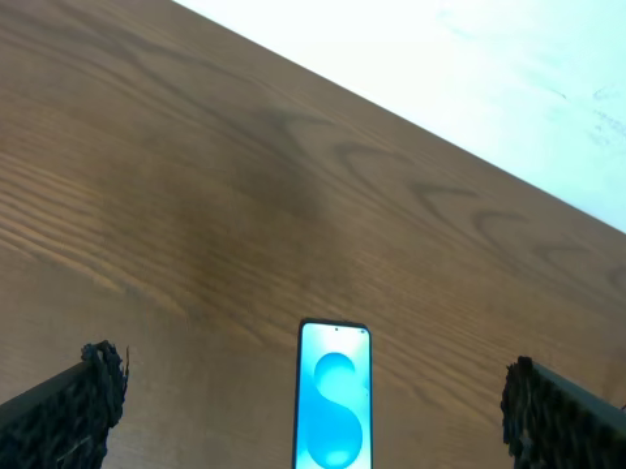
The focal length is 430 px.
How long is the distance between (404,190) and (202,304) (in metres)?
0.286

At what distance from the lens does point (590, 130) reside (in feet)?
1.704

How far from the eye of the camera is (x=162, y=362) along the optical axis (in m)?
0.365

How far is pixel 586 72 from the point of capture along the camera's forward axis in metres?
0.457

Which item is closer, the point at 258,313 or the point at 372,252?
the point at 258,313

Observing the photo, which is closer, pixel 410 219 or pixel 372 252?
pixel 372 252

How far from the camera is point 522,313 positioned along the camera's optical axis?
526 millimetres

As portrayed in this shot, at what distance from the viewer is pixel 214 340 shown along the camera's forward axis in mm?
387

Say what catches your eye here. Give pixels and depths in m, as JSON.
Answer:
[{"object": "white wall", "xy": [519, 78], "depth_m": 0.485}]

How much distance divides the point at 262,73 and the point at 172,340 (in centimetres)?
33.7

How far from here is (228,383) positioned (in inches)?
14.88

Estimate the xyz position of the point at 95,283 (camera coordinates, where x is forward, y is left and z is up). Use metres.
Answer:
(0.371, 0.191, -0.043)

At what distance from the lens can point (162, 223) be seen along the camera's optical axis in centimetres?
41.1

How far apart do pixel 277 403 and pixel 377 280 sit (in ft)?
0.557

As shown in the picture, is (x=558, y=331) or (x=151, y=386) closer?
(x=151, y=386)

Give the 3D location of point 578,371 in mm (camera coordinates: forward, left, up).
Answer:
(522, -331, -172)

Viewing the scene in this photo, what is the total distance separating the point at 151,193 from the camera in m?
0.419

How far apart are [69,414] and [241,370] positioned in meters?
0.317
